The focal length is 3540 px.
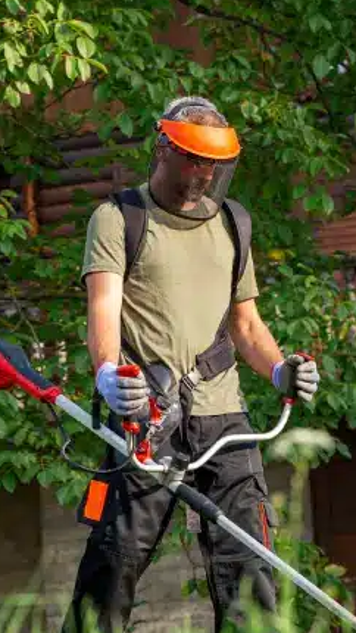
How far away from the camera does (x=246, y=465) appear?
1189cm

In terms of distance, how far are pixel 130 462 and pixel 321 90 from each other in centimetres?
1206

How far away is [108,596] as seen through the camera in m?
11.6

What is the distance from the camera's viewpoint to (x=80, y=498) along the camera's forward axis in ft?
74.5

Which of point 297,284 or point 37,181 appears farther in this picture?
point 37,181

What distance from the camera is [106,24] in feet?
66.7

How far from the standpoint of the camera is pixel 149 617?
119 ft

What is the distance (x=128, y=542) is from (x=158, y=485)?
0.22 m

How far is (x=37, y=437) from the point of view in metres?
21.7

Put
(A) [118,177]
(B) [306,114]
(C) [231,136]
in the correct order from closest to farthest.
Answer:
(C) [231,136] < (B) [306,114] < (A) [118,177]

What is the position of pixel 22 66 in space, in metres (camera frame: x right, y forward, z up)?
(-0.81, 18.63, 1.31)

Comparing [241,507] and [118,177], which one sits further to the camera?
[118,177]

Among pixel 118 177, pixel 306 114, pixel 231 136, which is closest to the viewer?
pixel 231 136

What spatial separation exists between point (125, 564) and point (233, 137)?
1433mm

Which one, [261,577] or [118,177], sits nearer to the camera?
[261,577]

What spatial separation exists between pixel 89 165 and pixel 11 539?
15.9 meters

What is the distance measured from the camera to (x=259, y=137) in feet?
69.7

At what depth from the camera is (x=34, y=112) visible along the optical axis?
79.7 ft

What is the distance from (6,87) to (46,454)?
4.06 m

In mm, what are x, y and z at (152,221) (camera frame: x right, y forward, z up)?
(-85, 11787, 315)

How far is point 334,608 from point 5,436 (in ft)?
35.8

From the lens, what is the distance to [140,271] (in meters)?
11.7

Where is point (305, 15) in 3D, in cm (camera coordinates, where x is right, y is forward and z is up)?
(77, 2146, 181)
